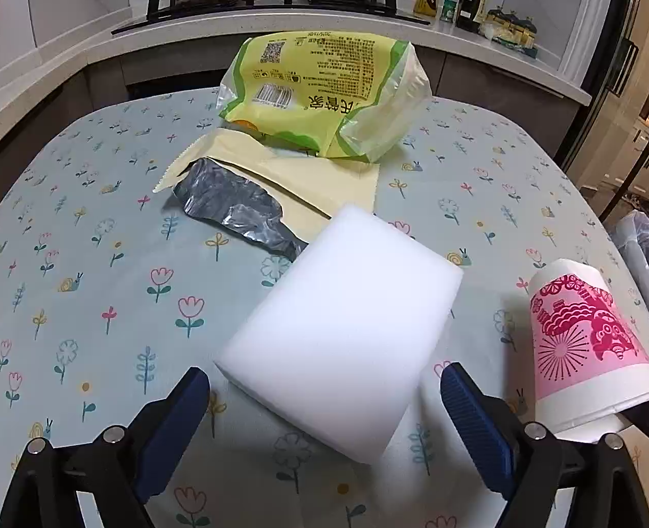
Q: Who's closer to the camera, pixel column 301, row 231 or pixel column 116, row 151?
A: Pixel column 301, row 231
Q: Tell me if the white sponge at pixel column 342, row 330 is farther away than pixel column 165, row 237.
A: No
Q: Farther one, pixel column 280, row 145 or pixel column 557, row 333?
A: Pixel column 280, row 145
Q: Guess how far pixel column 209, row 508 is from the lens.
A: 96 millimeters
